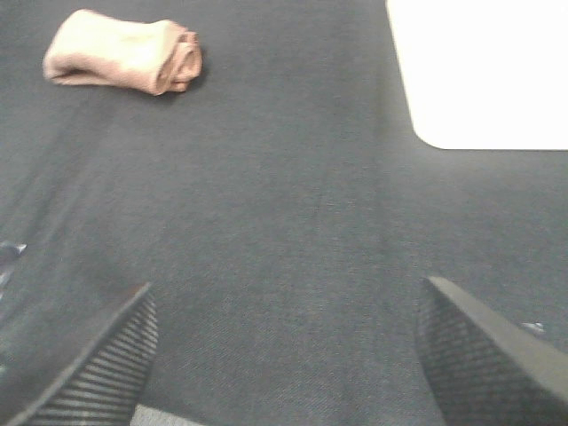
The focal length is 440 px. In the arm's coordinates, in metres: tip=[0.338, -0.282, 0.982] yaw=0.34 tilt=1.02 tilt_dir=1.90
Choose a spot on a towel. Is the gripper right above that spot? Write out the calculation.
Towel: at (153, 58)
Where the gripper would land: below the image
Error right in the image ≈ -0.130 m
Error up in the image ≈ 0.364 m
Image right, in the arm's axes = (cos(yaw), sin(yaw)) = (cos(0.34), sin(0.34)) = (0.943, 0.333)
Image up, in the arm's axes = (-sin(yaw), cos(yaw)) = (-0.333, 0.943)
Move = error right · image right + error up · image up = -0.130 · (0.943, 0.333) + 0.364 · (-0.333, 0.943) = (-0.244, 0.300) m
New position = tip + move = (0.338, -0.282) + (-0.244, 0.300) = (0.094, 0.018) m
Distance to move = √((-0.244)² + 0.300²) = 0.387 m
Lined up (within 0.02 m)? 0.387 ≥ 0.02, so no
